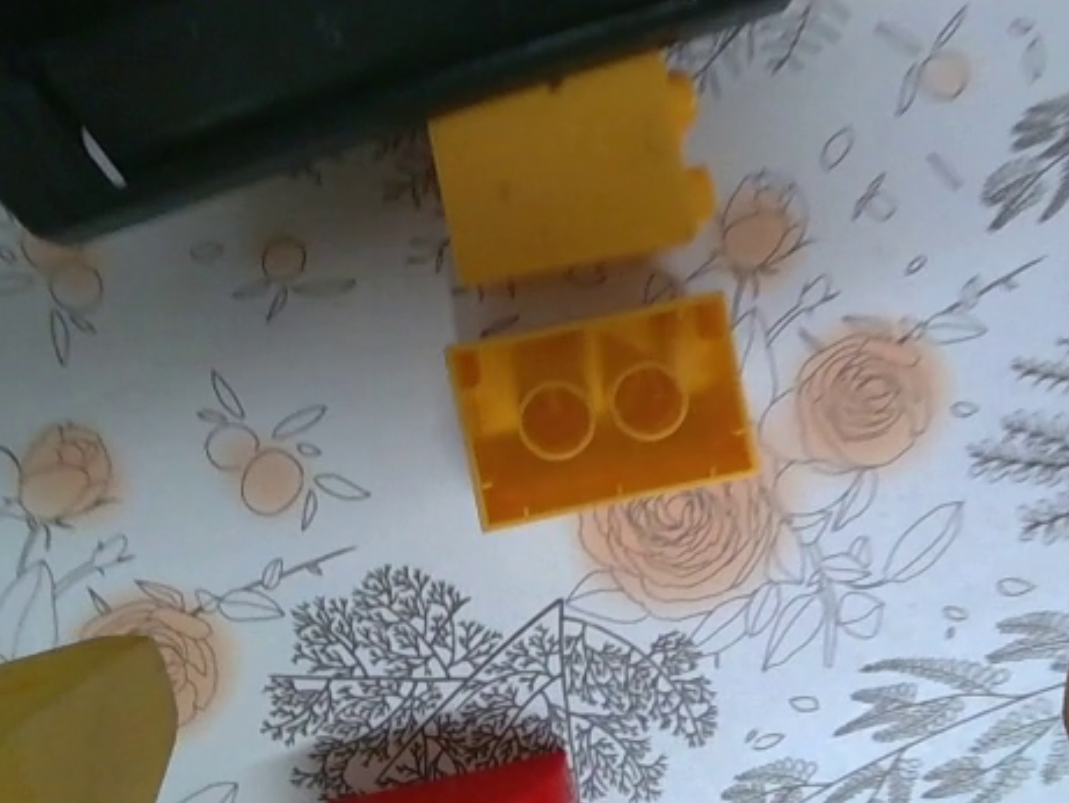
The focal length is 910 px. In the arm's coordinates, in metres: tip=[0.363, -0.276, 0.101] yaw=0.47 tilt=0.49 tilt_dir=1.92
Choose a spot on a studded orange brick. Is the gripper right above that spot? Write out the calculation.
Studded orange brick: pixel (599, 404)
Going straight down, the gripper lands at: (589, 534)
Offset right in the picture ≈ 0.001 m
Offset up in the picture ≈ 0.025 m
Picture right, in the arm's axes = (cos(yaw), sin(yaw)) = (cos(0.47), sin(0.47)) = (0.892, 0.453)
Picture up, in the arm's axes = (-sin(yaw), cos(yaw)) = (-0.453, 0.892)
Move = offset right · picture right + offset up · picture up = 0.001 · (0.892, 0.453) + 0.025 · (-0.453, 0.892) = (-0.010, 0.023) m
Goal = tip + move = (0.363, -0.276) + (-0.010, 0.023) = (0.353, -0.253) m
Distance to move = √((-0.010)² + 0.023²) = 0.025 m
Lined up (within 0.02 m)? 0.025 ≥ 0.02, so no
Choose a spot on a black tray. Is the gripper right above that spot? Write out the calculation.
Black tray: pixel (388, 26)
Going straight down, the gripper lands at: (589, 534)
Offset right in the picture ≈ -0.029 m
Offset up in the picture ≈ 0.080 m
Picture right, in the arm's axes = (cos(yaw), sin(yaw)) = (cos(0.47), sin(0.47)) = (0.892, 0.453)
Picture up, in the arm's axes = (-sin(yaw), cos(yaw)) = (-0.453, 0.892)
Move = offset right · picture right + offset up · picture up = -0.029 · (0.892, 0.453) + 0.080 · (-0.453, 0.892) = (-0.062, 0.058) m
Goal = tip + move = (0.363, -0.276) + (-0.062, 0.058) = (0.301, -0.218) m
Distance to move = √((-0.062)² + 0.058²) = 0.085 m
Lined up (within 0.02 m)? 0.085 ≥ 0.02, so no
